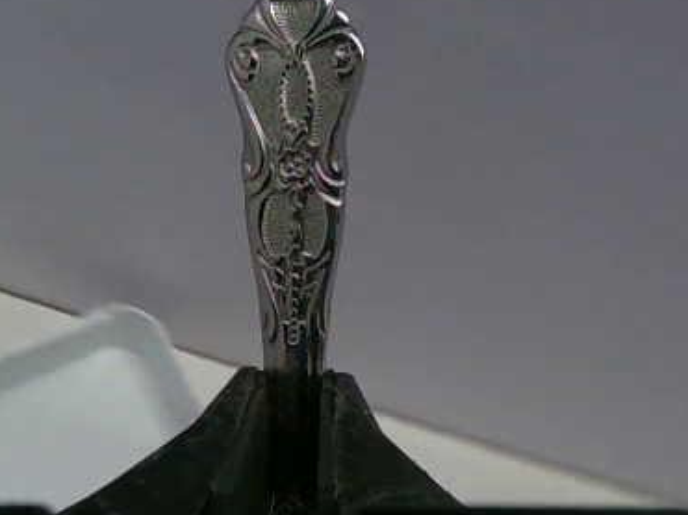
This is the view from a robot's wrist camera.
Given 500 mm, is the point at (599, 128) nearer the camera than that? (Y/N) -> Y.
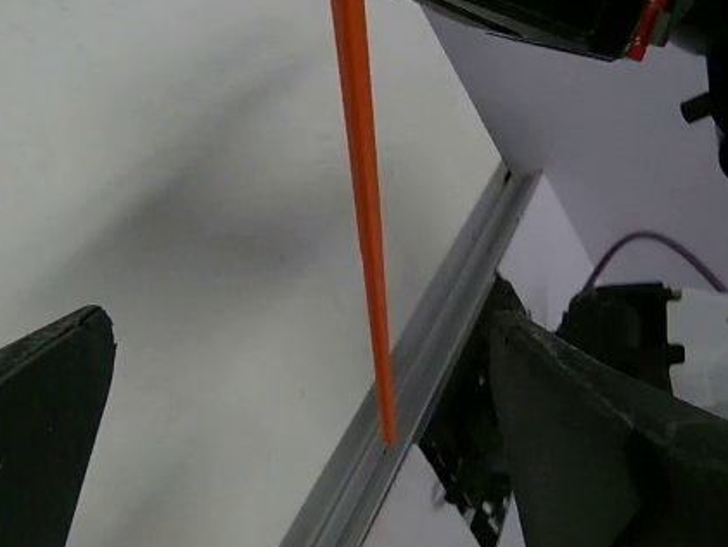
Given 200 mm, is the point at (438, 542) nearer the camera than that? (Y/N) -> N.
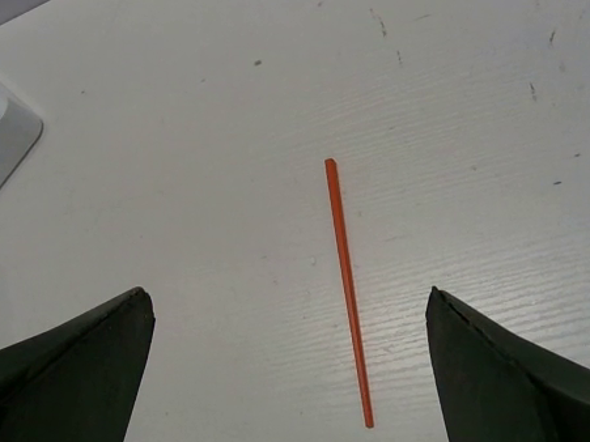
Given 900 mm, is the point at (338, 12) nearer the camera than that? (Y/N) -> Y.
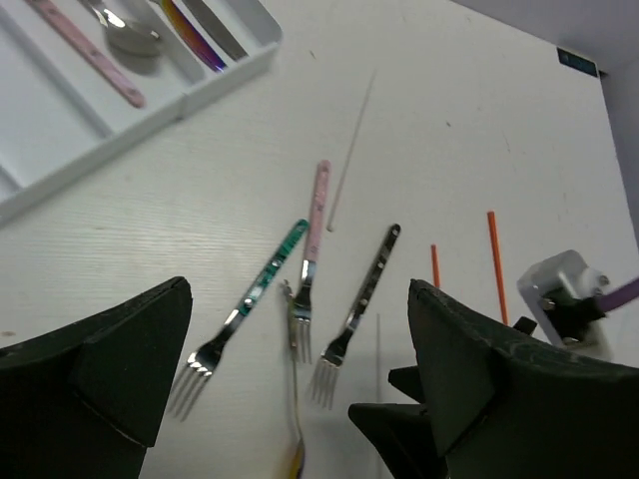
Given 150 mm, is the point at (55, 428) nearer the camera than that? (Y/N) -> Y.
